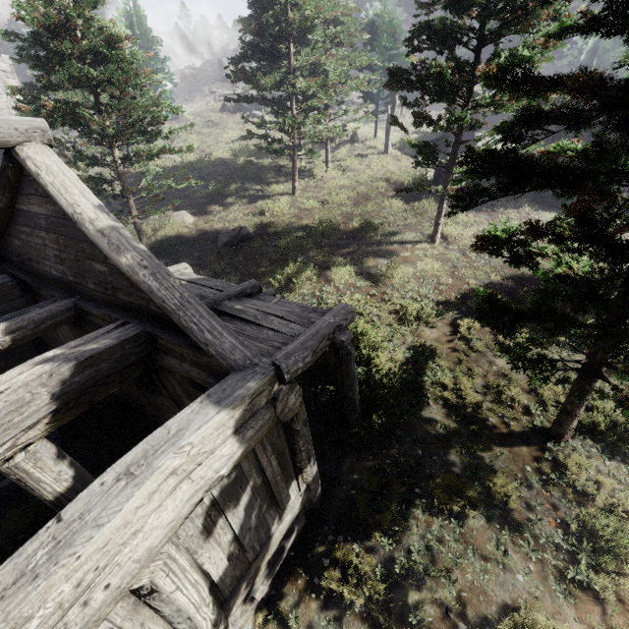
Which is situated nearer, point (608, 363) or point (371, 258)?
point (608, 363)

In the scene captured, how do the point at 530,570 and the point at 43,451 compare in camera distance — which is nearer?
the point at 43,451

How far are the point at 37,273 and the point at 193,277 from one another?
302 cm

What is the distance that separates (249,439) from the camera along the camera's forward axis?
374 cm

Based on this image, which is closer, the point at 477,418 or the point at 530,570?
the point at 530,570

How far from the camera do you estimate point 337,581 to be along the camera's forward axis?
5.47m

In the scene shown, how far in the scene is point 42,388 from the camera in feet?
12.6

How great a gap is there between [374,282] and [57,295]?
397 inches

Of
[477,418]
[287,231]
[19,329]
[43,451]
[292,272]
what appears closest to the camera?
[43,451]

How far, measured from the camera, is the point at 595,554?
18.1 ft

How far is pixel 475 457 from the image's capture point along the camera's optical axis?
7.02 meters

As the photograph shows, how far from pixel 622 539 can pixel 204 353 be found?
7807 millimetres

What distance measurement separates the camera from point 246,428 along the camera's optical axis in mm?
3725

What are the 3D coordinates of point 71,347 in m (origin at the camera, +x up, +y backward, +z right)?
(-0.46, -4.41, -3.41)

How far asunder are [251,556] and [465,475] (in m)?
4.65

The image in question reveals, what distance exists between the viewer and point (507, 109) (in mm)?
12219

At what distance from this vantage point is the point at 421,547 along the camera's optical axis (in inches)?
223

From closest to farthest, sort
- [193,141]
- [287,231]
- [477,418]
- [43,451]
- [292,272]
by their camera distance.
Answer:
1. [43,451]
2. [477,418]
3. [292,272]
4. [287,231]
5. [193,141]

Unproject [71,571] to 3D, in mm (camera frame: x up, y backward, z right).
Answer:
(-1874, -2293, -1773)

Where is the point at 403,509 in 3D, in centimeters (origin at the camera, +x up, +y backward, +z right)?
(-381, -614, 174)

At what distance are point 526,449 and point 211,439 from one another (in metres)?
7.37

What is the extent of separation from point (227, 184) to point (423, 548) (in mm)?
23928

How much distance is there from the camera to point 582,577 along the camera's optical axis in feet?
17.4
